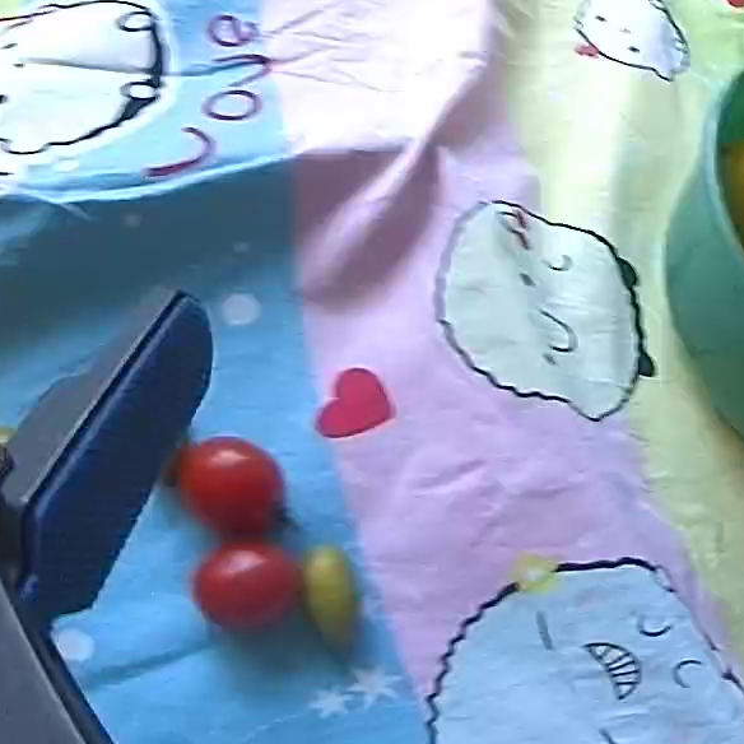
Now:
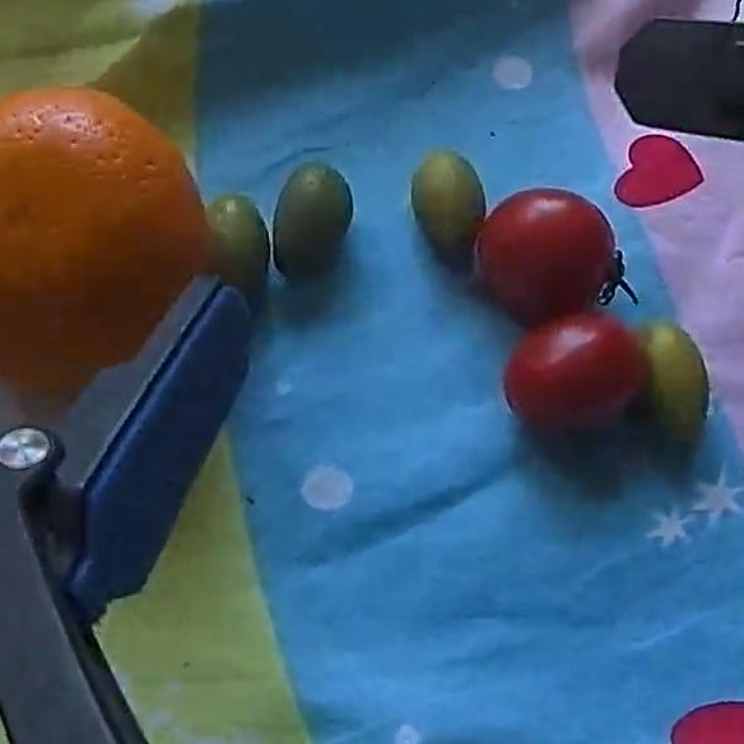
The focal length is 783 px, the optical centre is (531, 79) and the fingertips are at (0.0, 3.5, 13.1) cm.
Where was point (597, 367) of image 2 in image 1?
[259, 585]
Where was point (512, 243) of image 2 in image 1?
[200, 483]
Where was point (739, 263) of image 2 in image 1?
[416, 493]
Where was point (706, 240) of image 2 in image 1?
[389, 470]
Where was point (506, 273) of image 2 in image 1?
[198, 502]
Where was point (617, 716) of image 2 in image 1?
out of view
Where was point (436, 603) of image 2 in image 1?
[145, 733]
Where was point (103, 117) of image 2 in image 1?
out of view
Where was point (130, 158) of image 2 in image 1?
out of view
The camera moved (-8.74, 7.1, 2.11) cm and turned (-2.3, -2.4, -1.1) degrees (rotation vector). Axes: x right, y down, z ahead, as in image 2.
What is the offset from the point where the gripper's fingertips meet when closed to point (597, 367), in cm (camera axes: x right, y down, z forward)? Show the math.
Same point in image 1: (259, 585)
Lens distortion: too large to triangulate
Depth ≈ 16.1 cm
Right of the camera ≈ 1.4 cm
Down from the camera ≈ 6.2 cm
From the fingertips = (right, down, depth) − fingertips = (1.4, 6.2, 16.1) − (0.0, 3.5, 13.1) = (1.4, 2.7, 3.0) cm
Would closing now pinch that exact spot? no
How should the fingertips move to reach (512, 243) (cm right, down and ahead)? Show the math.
Same point in image 1: (200, 483)
Lens distortion: too large to triangulate
Depth ≈ 17.8 cm
Right of the camera = (x − centre x) × depth / focal length = (512 − 531) × 17.8 / 783 = -0.4 cm
Down from the camera = (y − centre y) × depth / focal length = (243 − 79) × 17.8 / 783 = 3.7 cm
From the fingertips = (right, down, depth) − fingertips = (-0.4, 3.7, 17.8) − (0.0, 3.5, 13.1) = (-0.4, 0.2, 4.7) cm
Would closing now pinch that exact spot? no
